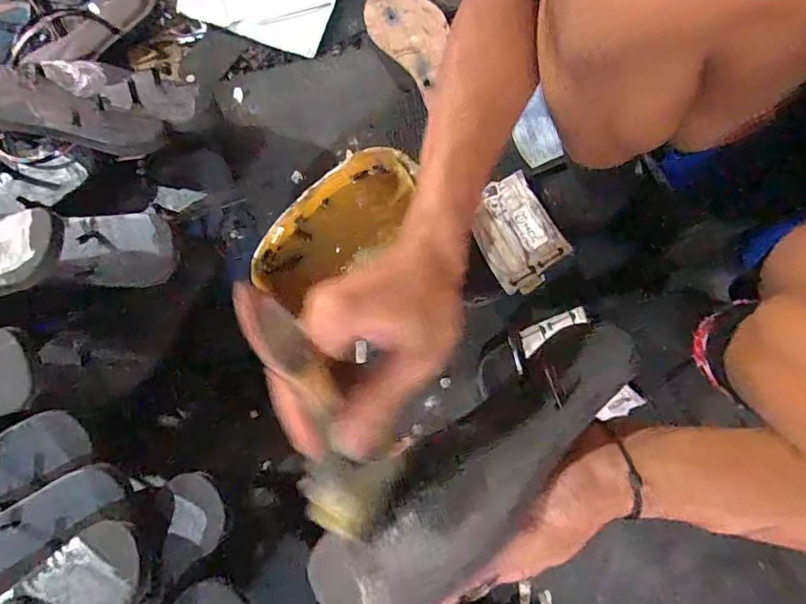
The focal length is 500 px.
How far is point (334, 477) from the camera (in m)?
0.249
